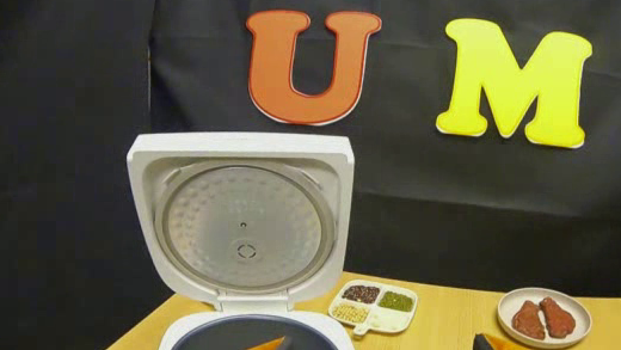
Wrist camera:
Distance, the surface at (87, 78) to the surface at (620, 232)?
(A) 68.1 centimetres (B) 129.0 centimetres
B
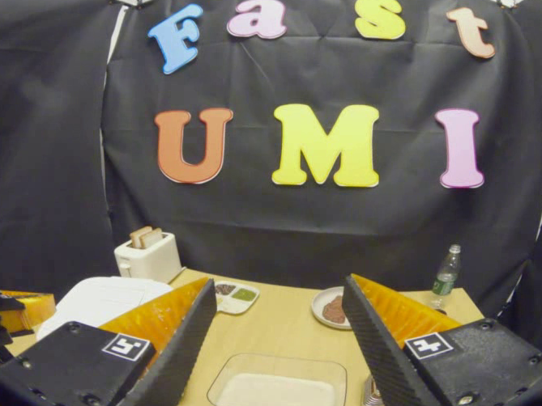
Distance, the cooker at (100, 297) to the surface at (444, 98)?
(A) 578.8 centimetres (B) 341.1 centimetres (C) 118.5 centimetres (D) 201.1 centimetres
C
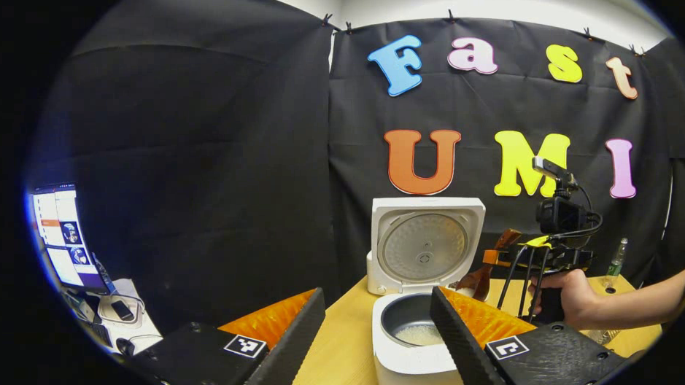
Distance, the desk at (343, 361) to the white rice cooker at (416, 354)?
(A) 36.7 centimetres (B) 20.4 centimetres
B
